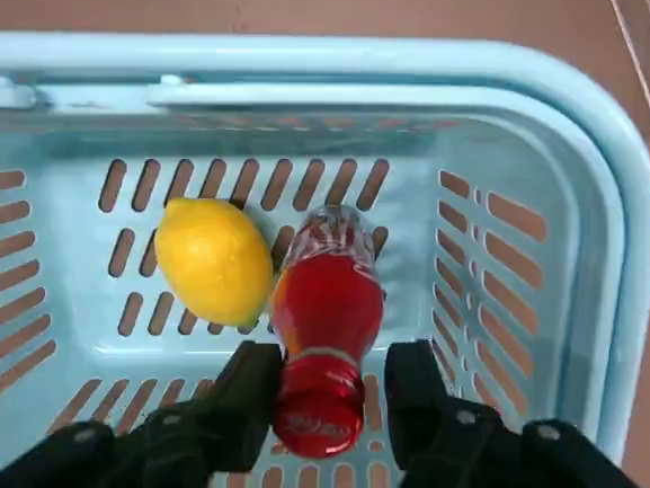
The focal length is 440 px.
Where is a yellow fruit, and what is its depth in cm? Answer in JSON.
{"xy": [211, 251], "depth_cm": 24.8}
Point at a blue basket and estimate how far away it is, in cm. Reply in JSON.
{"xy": [501, 178], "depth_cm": 18.6}
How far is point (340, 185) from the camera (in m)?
0.30
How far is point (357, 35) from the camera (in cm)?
27.5
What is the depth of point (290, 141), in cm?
28.9
